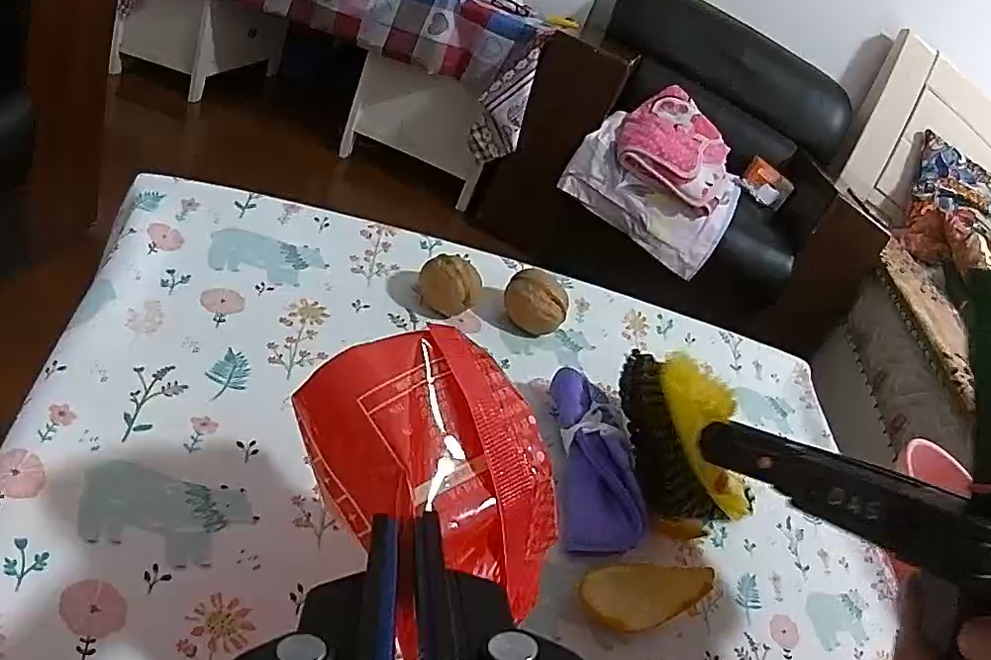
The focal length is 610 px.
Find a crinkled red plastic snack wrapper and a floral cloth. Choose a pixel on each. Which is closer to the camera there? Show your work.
Crinkled red plastic snack wrapper: pixel (410, 420), depth ≈ 13.3 cm
Floral cloth: pixel (151, 527), depth ≈ 19.8 cm
Depths: 13.3 < 19.8
Answer: crinkled red plastic snack wrapper
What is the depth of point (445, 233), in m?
1.441
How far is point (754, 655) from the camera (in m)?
0.235
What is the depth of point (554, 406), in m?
0.304
